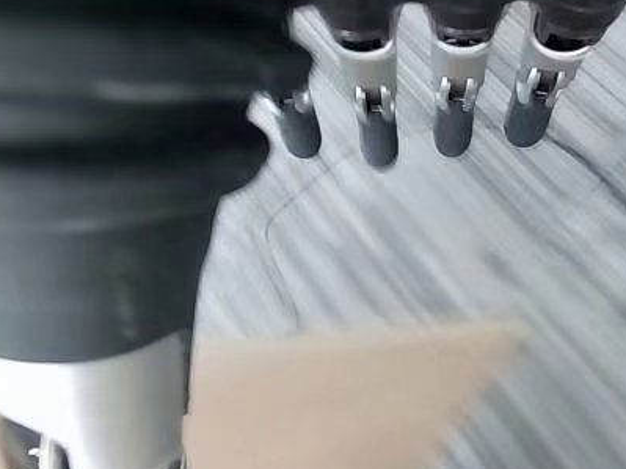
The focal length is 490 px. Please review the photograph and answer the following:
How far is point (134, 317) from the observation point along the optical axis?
0.058 meters

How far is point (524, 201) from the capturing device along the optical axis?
0.640m

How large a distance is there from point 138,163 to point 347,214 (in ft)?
2.590

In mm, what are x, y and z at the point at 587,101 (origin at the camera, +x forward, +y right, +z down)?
(600, 343, -167)

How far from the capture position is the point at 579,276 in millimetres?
589

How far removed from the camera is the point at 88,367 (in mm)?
60

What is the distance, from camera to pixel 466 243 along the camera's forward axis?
689 millimetres

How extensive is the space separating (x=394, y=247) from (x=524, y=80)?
24.79 inches

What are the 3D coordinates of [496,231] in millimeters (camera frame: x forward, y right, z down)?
(661, 253, -4)

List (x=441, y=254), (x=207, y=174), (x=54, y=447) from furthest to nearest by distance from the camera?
(x=441, y=254)
(x=54, y=447)
(x=207, y=174)

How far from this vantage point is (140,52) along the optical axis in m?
0.043

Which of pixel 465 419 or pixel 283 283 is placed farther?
pixel 283 283

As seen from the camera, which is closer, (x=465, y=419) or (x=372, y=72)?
(x=372, y=72)

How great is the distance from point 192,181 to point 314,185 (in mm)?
836

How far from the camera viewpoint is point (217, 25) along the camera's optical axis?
0.150 ft

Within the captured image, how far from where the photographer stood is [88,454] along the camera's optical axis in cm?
8.8

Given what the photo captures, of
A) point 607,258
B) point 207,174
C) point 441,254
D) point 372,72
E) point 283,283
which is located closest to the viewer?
point 207,174

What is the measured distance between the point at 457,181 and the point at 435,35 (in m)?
0.611

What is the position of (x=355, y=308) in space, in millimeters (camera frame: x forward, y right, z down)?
(813, 71, 124)

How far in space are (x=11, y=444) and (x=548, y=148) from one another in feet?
2.167

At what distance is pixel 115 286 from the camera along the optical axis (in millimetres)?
54

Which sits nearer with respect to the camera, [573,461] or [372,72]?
[372,72]
